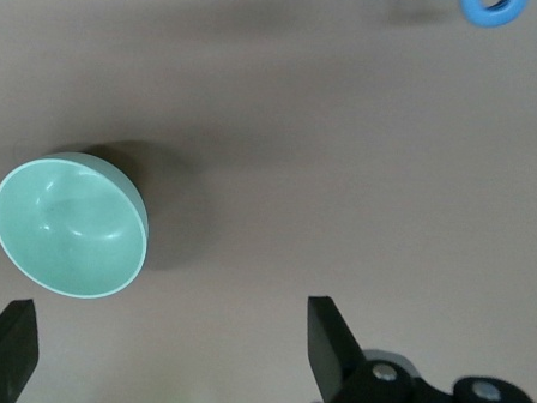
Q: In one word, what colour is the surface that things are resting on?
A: Grey
Q: To get my fingers lined up with the green bowl seen at (71, 226), which way and how far do I move sideways? Report lengths in cm.
A: 11.1 to the left
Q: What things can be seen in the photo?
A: A mint green bowl, part of a blue ring-shaped object, and the black jaws of a gripper are in view.
Q: How far forward along the tool axis does the green bowl seen at (71, 226) sit relative to the gripper's fingertips? Report lengths in cm.
A: 26.8
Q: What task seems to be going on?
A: Possibly reaching for a bowl
